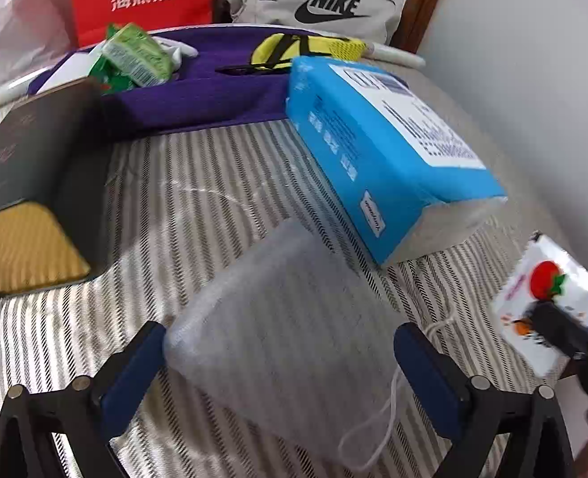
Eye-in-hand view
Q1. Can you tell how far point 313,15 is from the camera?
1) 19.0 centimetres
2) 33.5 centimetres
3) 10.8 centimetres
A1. 2) 33.5 centimetres

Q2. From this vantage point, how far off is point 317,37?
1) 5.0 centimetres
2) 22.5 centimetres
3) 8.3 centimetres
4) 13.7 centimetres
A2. 2) 22.5 centimetres

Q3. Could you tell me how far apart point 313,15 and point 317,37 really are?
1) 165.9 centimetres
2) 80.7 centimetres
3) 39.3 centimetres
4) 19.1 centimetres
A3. 4) 19.1 centimetres

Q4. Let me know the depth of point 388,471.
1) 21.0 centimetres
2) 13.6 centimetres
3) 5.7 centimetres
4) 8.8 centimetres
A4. 4) 8.8 centimetres

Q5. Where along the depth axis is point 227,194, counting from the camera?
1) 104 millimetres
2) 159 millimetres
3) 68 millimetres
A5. 2) 159 millimetres

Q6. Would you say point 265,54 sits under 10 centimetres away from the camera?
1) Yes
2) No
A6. 2) No

